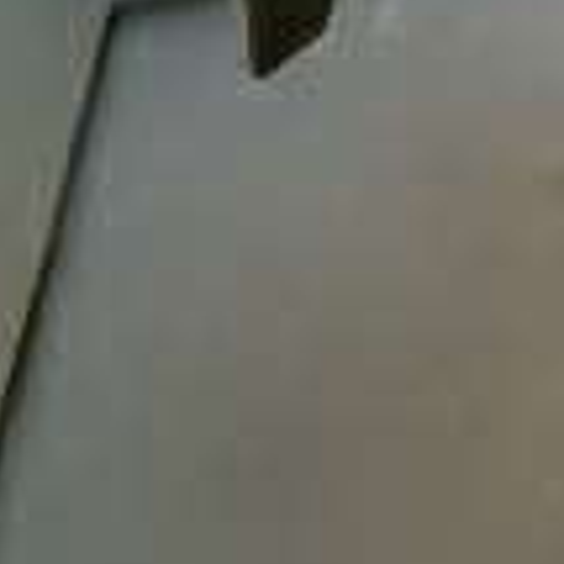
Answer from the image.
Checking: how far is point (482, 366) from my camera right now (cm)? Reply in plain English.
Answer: Approximately 24.5 cm.
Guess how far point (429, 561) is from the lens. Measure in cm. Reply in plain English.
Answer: Somewhere near 21.4 cm.
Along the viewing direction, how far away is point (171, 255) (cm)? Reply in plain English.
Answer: Close to 31.3 cm.
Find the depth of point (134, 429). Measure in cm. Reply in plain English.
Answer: 27.0 cm, roughly.
